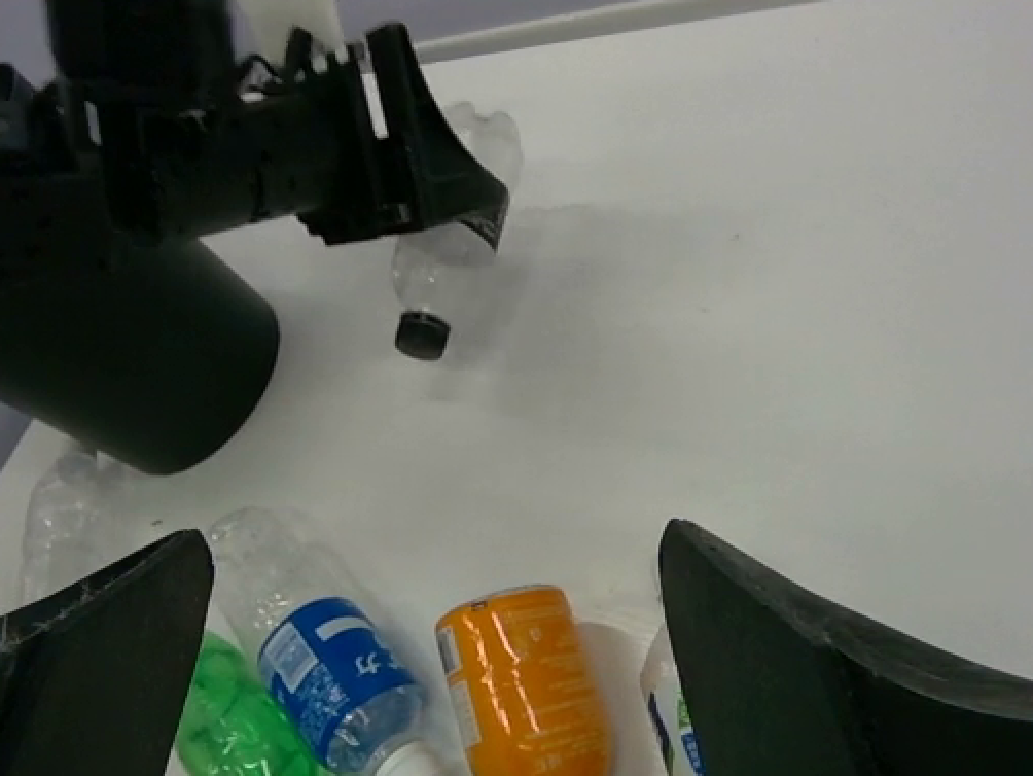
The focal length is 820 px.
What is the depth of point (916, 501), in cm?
34.8
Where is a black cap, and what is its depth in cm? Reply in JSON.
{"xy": [420, 336], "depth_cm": 47.4}
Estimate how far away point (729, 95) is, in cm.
52.5
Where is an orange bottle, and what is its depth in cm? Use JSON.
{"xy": [529, 709], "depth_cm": 33.0}
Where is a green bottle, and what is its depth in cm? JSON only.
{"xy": [241, 750], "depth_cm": 42.1}
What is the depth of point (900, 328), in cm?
38.9
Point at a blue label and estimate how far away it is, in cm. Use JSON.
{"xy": [324, 665], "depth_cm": 39.5}
